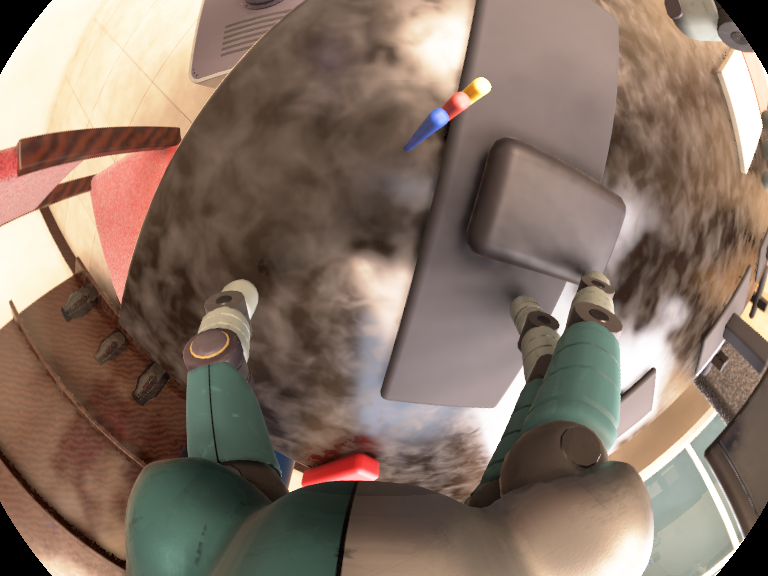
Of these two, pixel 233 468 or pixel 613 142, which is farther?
pixel 613 142

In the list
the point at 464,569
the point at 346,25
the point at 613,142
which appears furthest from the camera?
the point at 613,142

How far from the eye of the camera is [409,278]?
0.229 metres

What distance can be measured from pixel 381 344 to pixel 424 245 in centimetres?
11.3

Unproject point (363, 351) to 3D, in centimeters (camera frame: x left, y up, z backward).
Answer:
(2.1, -6.5, -26.6)

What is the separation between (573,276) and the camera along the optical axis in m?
0.175

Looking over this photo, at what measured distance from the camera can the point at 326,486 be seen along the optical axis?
0.040 m

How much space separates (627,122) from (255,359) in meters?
0.487

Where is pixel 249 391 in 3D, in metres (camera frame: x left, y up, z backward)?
(0.062, -0.048, -0.105)

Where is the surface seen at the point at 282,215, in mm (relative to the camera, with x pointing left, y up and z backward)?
(85, 61, -206)

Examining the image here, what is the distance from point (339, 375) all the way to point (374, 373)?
0.130ft

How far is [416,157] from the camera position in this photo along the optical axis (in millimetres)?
185

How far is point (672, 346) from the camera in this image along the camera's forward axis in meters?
0.278

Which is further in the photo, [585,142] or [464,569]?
[585,142]

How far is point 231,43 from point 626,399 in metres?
1.295

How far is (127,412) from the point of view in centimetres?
84.8

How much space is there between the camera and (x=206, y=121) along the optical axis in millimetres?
164

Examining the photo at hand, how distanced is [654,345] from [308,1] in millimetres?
638

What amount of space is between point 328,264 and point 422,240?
0.083 m

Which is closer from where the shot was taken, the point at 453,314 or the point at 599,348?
the point at 599,348

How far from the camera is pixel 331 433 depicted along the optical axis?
1.110 feet

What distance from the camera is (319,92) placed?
0.161 m

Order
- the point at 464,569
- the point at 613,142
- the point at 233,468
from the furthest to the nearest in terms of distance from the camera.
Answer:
1. the point at 613,142
2. the point at 233,468
3. the point at 464,569
